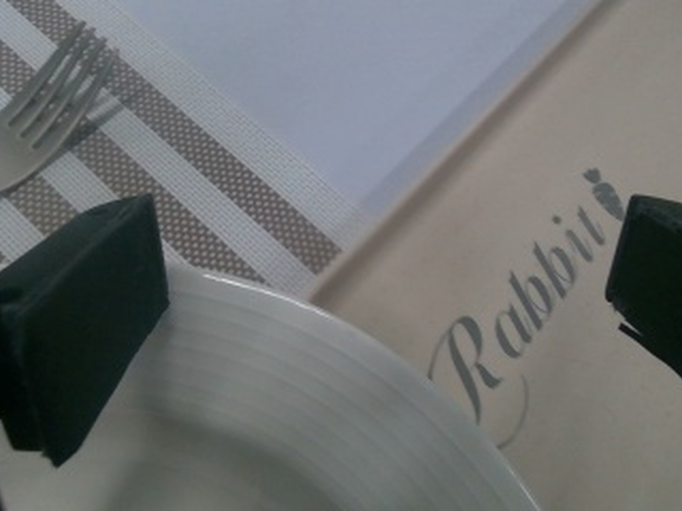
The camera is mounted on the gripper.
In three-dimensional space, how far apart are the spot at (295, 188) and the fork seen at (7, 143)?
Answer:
The vector from the spot at (295, 188) to the fork seen at (7, 143) has a length of 0.091 metres.
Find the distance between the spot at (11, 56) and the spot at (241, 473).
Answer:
The actual distance between the spot at (11, 56) and the spot at (241, 473) is close to 0.156 metres.
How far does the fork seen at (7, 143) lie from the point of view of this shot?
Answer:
The fork seen at (7, 143) appears at a camera distance of 0.148 metres.
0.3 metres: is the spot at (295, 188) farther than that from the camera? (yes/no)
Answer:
no
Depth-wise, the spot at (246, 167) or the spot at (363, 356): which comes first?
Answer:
Comparing how far the spot at (246, 167) and the spot at (363, 356) are from the camera, the nearer is the spot at (363, 356).
